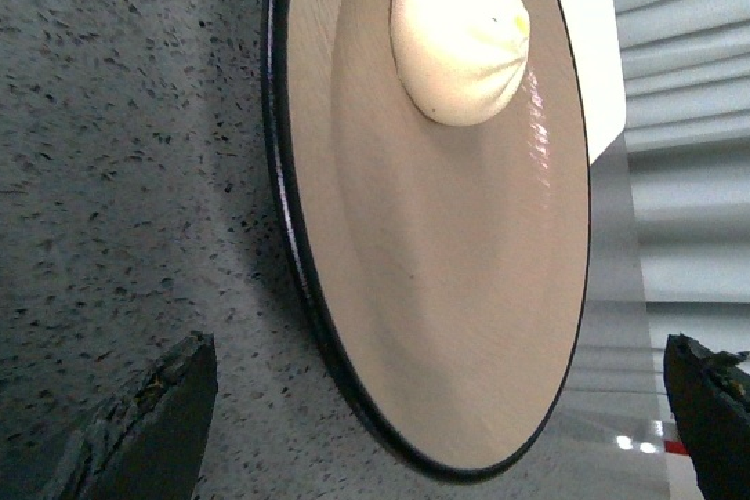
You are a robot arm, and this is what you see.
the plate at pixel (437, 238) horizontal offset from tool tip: Right by 0.5 inches.
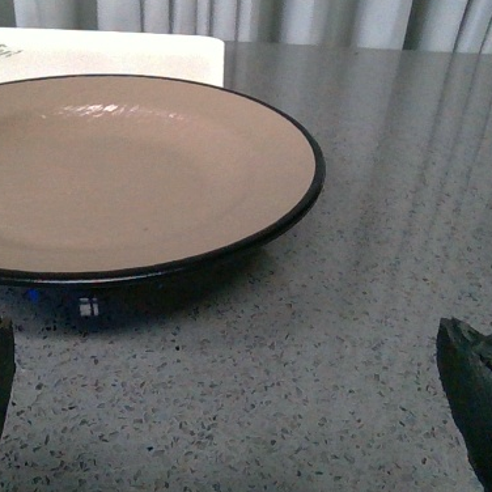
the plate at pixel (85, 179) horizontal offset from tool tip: Left by 2.2 inches.
